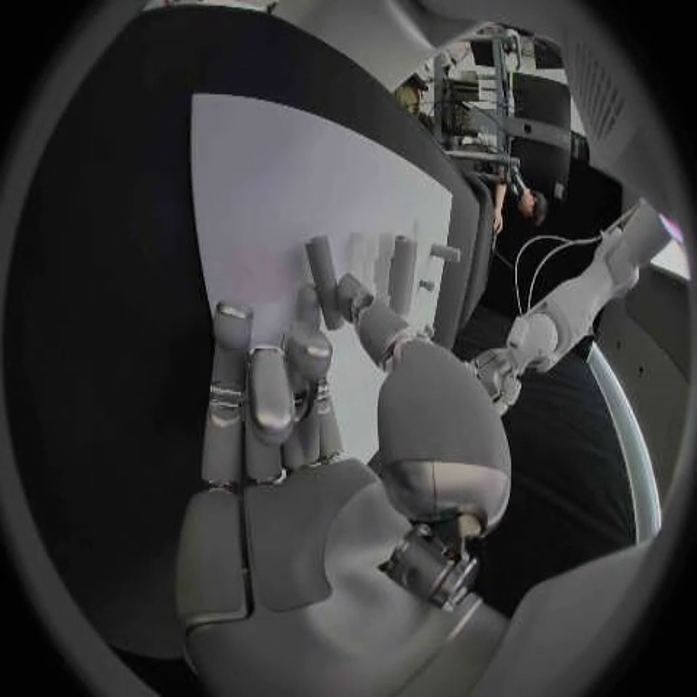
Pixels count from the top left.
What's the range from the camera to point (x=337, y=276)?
6.4 inches.
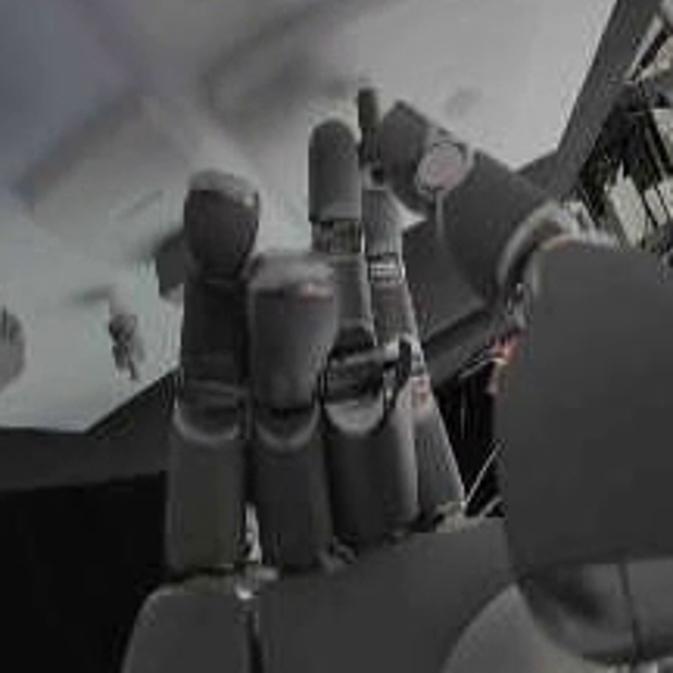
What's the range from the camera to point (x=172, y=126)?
4.9 inches.
